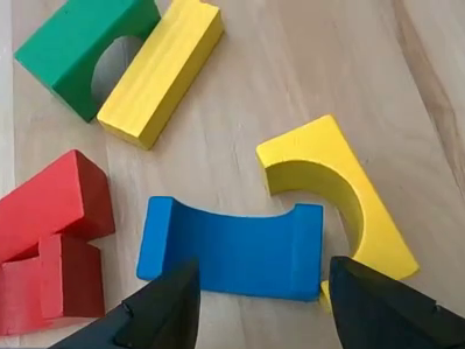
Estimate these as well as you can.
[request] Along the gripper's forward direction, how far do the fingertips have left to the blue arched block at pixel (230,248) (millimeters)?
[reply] around 31 millimeters
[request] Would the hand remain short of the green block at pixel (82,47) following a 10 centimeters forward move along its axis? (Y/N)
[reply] N
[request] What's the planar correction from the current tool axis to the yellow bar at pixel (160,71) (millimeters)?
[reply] left: 41 millimeters, up: 57 millimeters
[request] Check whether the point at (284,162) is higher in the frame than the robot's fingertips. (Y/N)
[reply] Y
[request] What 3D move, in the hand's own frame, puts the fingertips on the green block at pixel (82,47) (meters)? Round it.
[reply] left: 0.07 meters, up: 0.07 meters, forward: 0.08 meters
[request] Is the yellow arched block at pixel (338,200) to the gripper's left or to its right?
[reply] right
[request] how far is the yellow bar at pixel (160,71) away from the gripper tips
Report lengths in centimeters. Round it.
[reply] around 11 centimeters
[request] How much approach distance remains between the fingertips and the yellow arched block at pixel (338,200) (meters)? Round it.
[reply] around 0.04 meters
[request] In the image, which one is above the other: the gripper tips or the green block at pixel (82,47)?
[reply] the green block at pixel (82,47)
